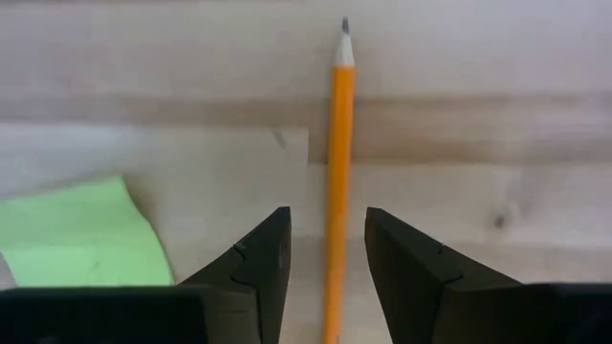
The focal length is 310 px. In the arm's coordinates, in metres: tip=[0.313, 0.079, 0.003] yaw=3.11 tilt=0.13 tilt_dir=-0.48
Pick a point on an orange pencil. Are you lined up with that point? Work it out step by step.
Orange pencil: pixel (337, 172)
Spot straight below the gripper: (335, 203)
Error right in the picture: about 0.001 m
Error up in the picture: about 0.013 m
Picture right, in the arm's axes = (cos(yaw), sin(yaw)) = (cos(3.11), sin(3.11)) = (-1.000, 0.032)
Picture up, in the arm's axes = (-sin(yaw), cos(yaw)) = (-0.032, -1.000)
Move = error right * picture right + error up * picture up = 0.001 * (-1.000, 0.032) + 0.013 * (-0.032, -1.000) = (-0.001, -0.013) m
Goal = tip + move = (0.313, 0.079) + (-0.001, -0.013) = (0.312, 0.066) m
Distance to move = sqrt((-0.001)^2 + (-0.013)^2) = 0.013 m
Lined up (within 0.02 m)? 0.013 < 0.02, so yes
